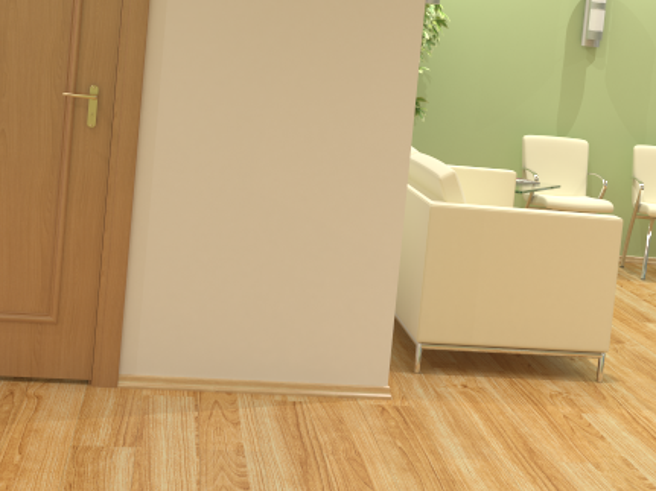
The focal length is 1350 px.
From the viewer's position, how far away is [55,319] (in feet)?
17.2

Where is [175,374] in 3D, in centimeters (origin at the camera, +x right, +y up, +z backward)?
(-58, -49, -532)

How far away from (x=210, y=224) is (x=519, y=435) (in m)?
1.42

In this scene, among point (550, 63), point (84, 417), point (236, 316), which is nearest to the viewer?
point (84, 417)

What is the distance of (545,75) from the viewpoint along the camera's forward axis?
944 centimetres

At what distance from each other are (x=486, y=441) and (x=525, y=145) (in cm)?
466

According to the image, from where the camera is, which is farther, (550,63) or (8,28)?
(550,63)

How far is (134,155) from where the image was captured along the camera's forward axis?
5.15 meters

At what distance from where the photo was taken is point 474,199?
25.5 ft

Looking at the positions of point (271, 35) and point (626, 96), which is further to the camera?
point (626, 96)

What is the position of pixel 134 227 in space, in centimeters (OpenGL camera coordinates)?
(-72, 7, -521)

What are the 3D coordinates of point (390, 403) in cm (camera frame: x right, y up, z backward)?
(25, -62, -535)

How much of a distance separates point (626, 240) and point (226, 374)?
4.78 meters

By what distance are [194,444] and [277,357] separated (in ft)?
2.54

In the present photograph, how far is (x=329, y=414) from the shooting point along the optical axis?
5.14 m

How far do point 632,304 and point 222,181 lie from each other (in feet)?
11.8

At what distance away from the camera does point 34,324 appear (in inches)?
206

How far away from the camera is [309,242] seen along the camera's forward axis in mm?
5289

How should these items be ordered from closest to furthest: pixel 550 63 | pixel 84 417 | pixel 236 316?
pixel 84 417
pixel 236 316
pixel 550 63

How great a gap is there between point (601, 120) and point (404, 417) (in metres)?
4.92

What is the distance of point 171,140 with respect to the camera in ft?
17.0

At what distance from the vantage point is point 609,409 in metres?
5.51

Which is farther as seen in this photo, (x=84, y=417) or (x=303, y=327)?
(x=303, y=327)
